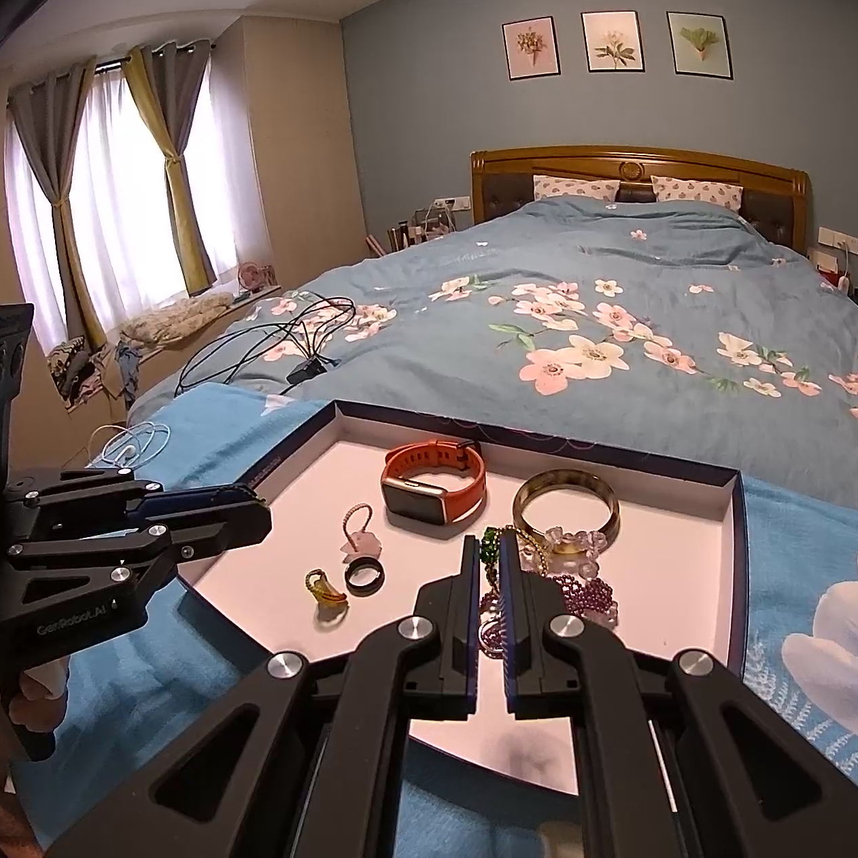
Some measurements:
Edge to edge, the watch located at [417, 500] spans 6 centimeters.
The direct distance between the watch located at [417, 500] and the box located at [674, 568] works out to 15 centimeters.
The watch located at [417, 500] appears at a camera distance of 24 centimeters.
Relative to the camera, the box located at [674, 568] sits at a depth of 20 centimeters.
